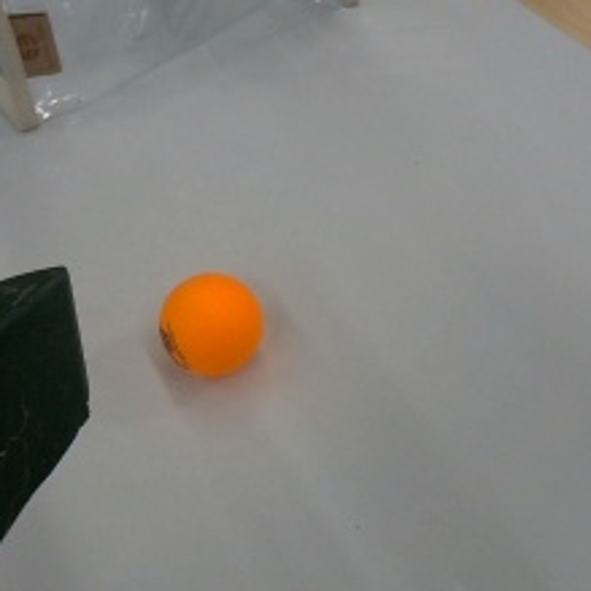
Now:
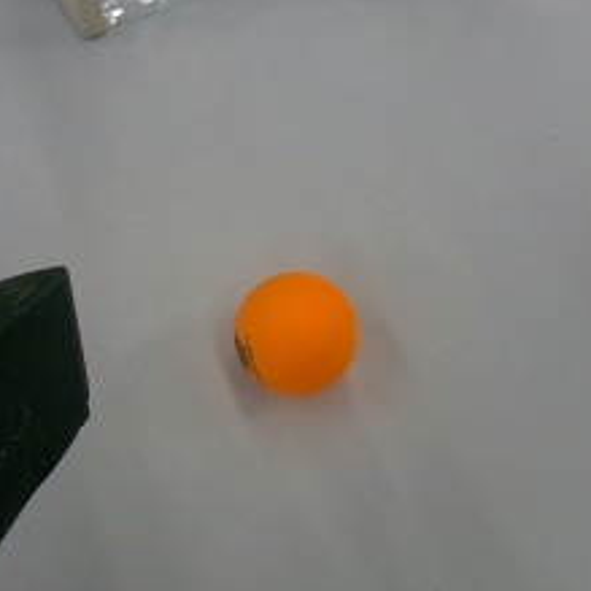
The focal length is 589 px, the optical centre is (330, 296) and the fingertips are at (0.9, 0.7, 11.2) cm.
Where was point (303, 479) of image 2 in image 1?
[233, 448]
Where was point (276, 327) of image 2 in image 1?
[192, 312]
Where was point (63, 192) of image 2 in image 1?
[8, 248]
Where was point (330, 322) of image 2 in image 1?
[240, 309]
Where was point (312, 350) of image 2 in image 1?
[224, 327]
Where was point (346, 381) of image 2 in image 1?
[262, 363]
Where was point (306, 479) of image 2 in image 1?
[236, 448]
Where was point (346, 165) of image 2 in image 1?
[248, 202]
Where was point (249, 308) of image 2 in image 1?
[170, 303]
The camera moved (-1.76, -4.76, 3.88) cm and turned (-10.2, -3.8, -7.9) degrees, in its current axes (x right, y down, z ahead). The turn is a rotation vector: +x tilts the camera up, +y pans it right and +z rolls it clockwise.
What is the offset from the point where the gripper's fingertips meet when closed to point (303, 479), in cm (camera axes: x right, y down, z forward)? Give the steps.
In image 1: (233, 448)
Lens distortion: small
With the camera's turn undone = (233, 448) rotated by (10.2, 3.8, 7.9) degrees = (263, 328)
Parallax in y = 328 - 479 = -151 px
Pixels from centre = 328 - 296 = 32 px
Depth = (focal length * move down - pixels from centre * move ahead) / parallax = (589 * (-4.76) - 32 * 3.88) / (-151) = (-2803.64 - 124.16) / (-151) = -2927.8 / (-151) = 19.4 cm
Right of the camera = (x - centre x) * depth / focal length = (303 - 330) * 19.4 / 589 = -0.9 cm
Down from the camera = (y - centre y) * depth / focal length = (479 - 296) * 19.4 / 589 = 6.0 cm
Offset = (right, down, depth) - fingertips = (-0.9, 6.0, 19.4) - (0.9, 0.7, 11.2) = (-1.8, 5.3, 8.2) cm
Is that point where the fingertips would close? no
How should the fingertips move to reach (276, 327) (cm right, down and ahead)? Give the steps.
In image 1: (192, 312)
Lens distortion: small
With the camera's turn undone = (192, 312) rotated by (10.2, 3.8, 7.9) degrees = (237, 191)
Parallax in y = 191 - 327 = -136 px
Pixels from centre = 191 - 296 = -105 px
Depth = (focal length * move down - pixels from centre * move ahead) / parallax = (589 * (-4.76) - (-105) * 3.88) / (-136) = (-2803.64 - (-407.4)) / (-136) = -2396.24 / (-136) = 17.6 cm
Right of the camera = (x - centre x) * depth / focal length = (276 - 330) * 17.6 / 589 = -1.6 cm
Down from the camera = (y - centre y) * depth / focal length = (327 - 296) * 17.6 / 589 = 0.9 cm
Offset = (right, down, depth) - fingertips = (-1.6, 0.9, 17.6) - (0.9, 0.7, 11.2) = (-2.5, 0.2, 6.4) cm
Is that point where the fingertips would close? no
